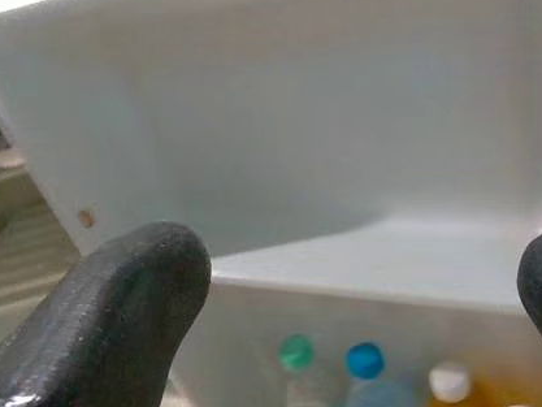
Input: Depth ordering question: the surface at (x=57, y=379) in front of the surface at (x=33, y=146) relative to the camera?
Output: yes
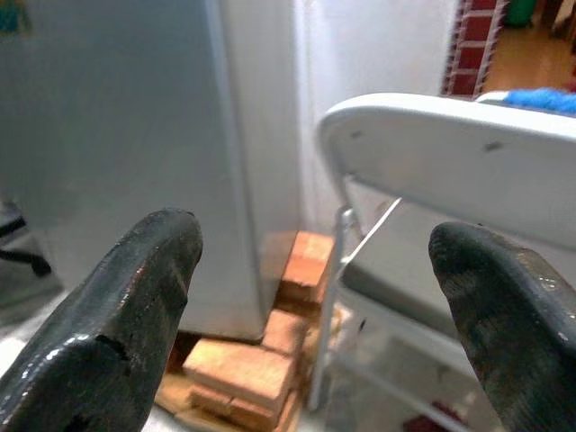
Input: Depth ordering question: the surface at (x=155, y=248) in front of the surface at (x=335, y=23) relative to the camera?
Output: yes
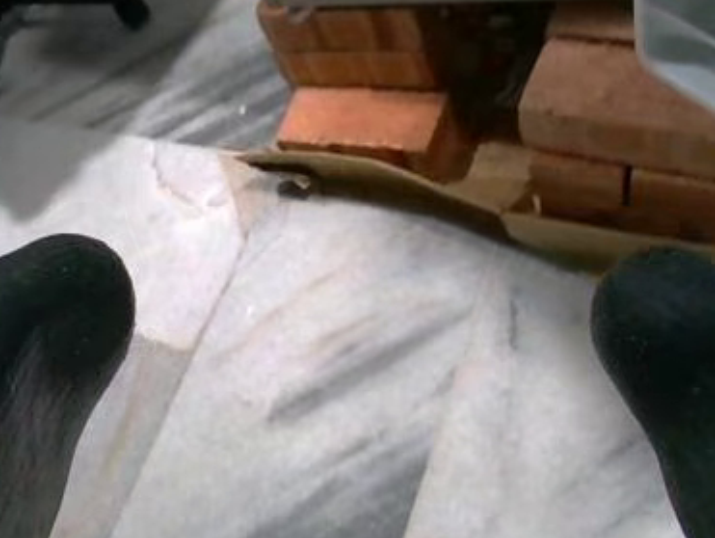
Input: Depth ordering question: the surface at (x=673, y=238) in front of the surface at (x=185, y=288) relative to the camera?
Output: yes
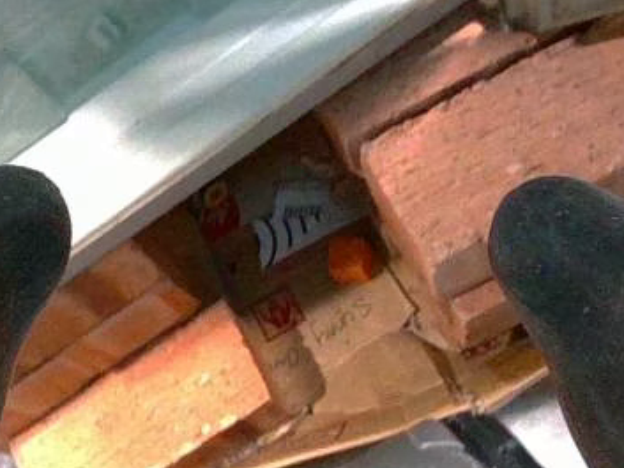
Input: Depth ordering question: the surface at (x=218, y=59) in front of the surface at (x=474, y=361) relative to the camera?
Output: yes
